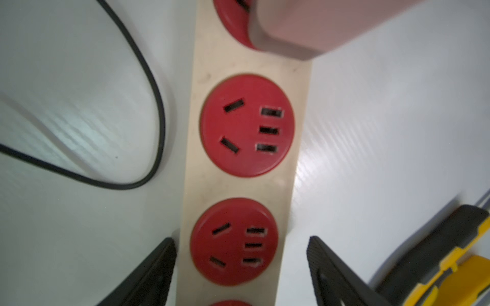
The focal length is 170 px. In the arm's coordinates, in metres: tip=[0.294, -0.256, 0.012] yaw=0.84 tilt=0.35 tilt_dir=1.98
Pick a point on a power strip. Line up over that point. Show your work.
Power strip: at (223, 60)
Going straight down, the gripper lands at: (242, 246)
Gap right in the picture: about -0.009 m
Gap up in the picture: about 0.087 m
Picture right, in the arm's axes = (cos(yaw), sin(yaw)) = (cos(0.84), sin(0.84)) = (0.667, 0.745)
Picture up, in the arm's axes = (-sin(yaw), cos(yaw)) = (-0.745, 0.667)
Move = gap right * picture right + gap up * picture up = -0.009 * (0.667, 0.745) + 0.087 * (-0.745, 0.667) = (-0.071, 0.051) m
New position = tip + move = (0.294, -0.256) + (-0.071, 0.051) = (0.223, -0.205) m
Distance to move = sqrt((-0.071)^2 + 0.051^2) = 0.087 m
Lined up before moving (within 0.02 m)? 0.087 >= 0.02, so no
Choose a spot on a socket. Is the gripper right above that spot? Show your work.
Socket: at (247, 116)
Going straight down, the gripper lands at: (242, 246)
Gap right in the picture: about 0.000 m
Gap up in the picture: about 0.066 m
Picture right, in the arm's axes = (cos(yaw), sin(yaw)) = (cos(0.84), sin(0.84)) = (0.667, 0.745)
Picture up, in the arm's axes = (-sin(yaw), cos(yaw)) = (-0.745, 0.667)
Move = gap right * picture right + gap up * picture up = 0.000 * (0.667, 0.745) + 0.066 * (-0.745, 0.667) = (-0.049, 0.044) m
New position = tip + move = (0.294, -0.256) + (-0.049, 0.044) = (0.245, -0.212) m
Distance to move = sqrt((-0.049)^2 + 0.044^2) = 0.066 m
Lined up (within 0.02 m)? 0.066 >= 0.02, so no
